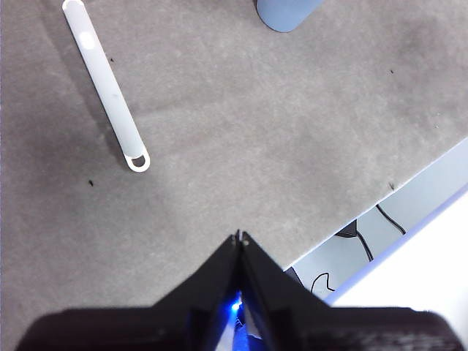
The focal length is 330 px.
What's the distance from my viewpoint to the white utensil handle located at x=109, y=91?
about 293 mm
